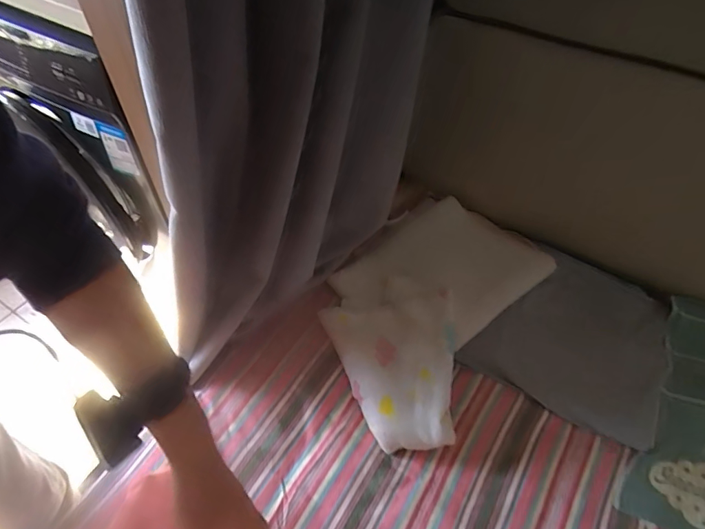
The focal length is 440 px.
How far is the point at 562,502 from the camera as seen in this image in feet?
2.08

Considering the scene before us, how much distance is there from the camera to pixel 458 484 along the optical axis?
0.64 meters

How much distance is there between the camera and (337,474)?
63.8 centimetres

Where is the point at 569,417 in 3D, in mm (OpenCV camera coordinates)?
(346, 244, 715)

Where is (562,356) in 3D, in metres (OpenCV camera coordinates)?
(0.351, 0.154, 0.750)

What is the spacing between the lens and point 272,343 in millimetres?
732

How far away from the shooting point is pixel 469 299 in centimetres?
76.9

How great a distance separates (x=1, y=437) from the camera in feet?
1.80

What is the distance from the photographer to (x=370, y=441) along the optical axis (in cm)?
67.2

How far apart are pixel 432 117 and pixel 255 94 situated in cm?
36.0

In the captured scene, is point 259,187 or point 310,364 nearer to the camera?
point 259,187

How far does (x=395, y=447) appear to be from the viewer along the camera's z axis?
65.8 centimetres

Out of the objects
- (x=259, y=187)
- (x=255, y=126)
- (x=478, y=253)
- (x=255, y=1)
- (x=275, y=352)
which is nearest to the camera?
(x=255, y=1)

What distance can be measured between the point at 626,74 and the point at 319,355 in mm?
600

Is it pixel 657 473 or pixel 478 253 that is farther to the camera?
pixel 478 253

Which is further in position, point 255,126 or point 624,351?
point 624,351

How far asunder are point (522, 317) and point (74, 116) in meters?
0.89

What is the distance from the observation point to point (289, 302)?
2.441 ft

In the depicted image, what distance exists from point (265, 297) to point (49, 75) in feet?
1.74

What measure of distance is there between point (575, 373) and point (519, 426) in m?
0.13

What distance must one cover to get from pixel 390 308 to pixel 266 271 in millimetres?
220

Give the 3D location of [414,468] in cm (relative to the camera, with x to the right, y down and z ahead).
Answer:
(9.2, 30.1, 65.4)

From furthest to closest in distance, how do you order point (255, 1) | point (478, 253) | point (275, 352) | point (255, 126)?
point (478, 253)
point (275, 352)
point (255, 126)
point (255, 1)
